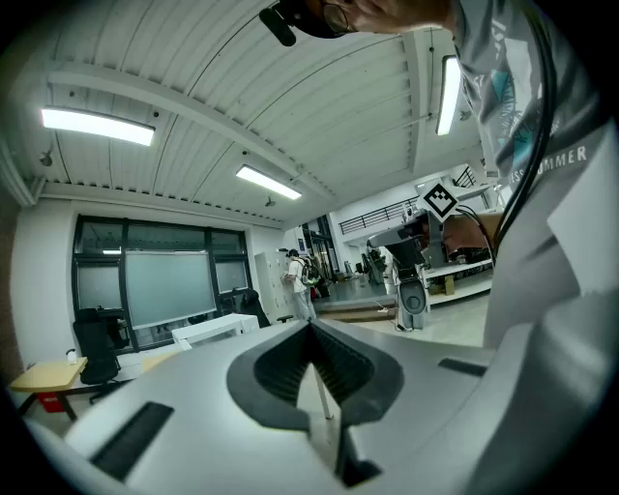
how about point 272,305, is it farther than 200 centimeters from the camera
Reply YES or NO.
YES

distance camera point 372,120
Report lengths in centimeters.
155.2 centimeters

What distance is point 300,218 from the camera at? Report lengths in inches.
169.4 inches

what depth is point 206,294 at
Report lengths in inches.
103.6 inches

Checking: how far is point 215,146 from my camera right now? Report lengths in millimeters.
1464 millimeters

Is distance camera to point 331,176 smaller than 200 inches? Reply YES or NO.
YES

